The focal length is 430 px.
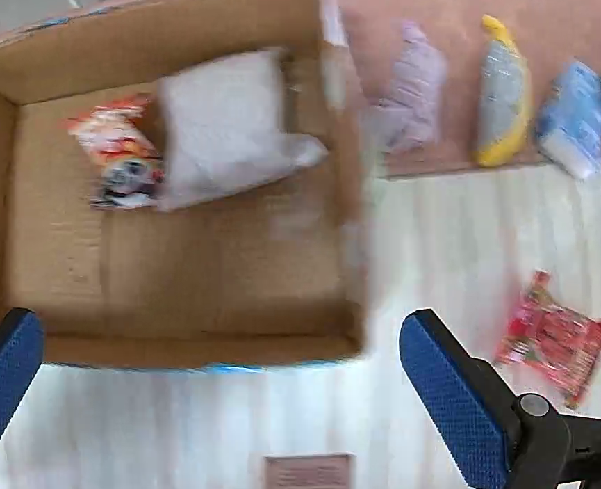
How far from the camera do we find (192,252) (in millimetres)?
338

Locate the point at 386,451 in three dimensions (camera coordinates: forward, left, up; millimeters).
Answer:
(323, -77, -172)

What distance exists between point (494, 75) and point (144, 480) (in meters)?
0.461

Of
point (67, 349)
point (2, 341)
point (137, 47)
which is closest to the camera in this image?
point (2, 341)

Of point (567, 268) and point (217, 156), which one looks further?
point (567, 268)

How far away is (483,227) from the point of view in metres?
0.340

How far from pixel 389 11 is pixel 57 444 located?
1.707ft

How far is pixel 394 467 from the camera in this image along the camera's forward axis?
32.2cm

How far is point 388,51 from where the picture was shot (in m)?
0.358

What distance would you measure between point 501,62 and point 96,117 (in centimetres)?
34.9

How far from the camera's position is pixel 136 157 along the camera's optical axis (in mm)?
320

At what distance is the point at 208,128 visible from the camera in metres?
0.288

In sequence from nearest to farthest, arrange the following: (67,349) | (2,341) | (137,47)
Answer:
(2,341), (67,349), (137,47)

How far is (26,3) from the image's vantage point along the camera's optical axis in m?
1.153

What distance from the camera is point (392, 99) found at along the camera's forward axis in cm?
32.7

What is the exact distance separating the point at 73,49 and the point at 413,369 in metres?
0.337

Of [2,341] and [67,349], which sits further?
[67,349]

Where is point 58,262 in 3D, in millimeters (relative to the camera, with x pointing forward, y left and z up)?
(338, 213, -21)

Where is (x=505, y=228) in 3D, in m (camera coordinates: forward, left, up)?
(0.339, -0.177, 0.009)

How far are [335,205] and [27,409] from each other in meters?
0.343

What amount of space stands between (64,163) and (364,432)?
35.5 cm

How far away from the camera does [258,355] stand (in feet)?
0.826
